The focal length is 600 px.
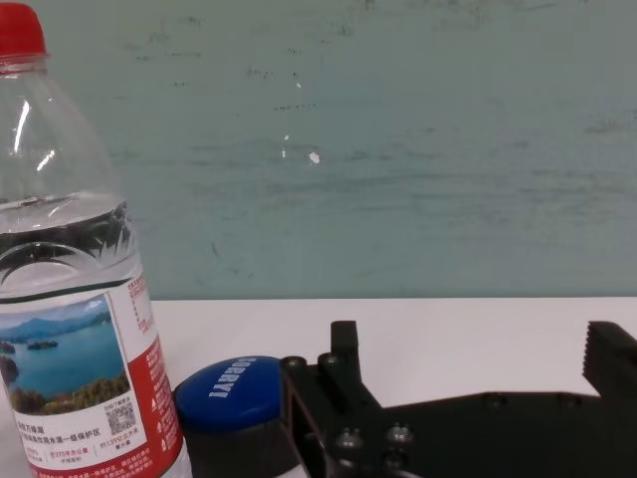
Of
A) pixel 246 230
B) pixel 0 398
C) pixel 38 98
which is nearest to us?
pixel 38 98

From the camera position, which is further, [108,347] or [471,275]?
[471,275]

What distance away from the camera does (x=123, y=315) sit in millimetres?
236

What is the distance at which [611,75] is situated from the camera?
0.415 metres

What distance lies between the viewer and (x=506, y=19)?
421 millimetres

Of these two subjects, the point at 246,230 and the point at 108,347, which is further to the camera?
the point at 246,230

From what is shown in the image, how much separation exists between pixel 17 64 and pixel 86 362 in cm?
11.2

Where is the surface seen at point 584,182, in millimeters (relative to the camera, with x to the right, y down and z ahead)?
(188, -47, 444)

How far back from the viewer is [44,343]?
219 mm

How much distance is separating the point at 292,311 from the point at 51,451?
29.6 centimetres

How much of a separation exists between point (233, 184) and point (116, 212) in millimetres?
290

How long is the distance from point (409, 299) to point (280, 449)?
23.6 centimetres

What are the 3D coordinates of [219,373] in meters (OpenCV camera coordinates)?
(-0.060, 0.070, 0.333)

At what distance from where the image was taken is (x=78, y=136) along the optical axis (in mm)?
233

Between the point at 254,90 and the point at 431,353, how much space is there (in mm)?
250

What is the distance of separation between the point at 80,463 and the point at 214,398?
0.085 metres

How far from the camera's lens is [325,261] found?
525mm

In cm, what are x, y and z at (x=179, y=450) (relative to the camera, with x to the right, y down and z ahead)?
(-6.6, 9.0, 27.0)

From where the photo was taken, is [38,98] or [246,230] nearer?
[38,98]

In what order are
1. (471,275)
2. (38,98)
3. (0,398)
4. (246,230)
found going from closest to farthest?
(38,98)
(0,398)
(471,275)
(246,230)

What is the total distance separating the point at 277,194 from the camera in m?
0.516

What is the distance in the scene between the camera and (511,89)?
43.6 centimetres

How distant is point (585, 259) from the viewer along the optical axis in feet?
1.519
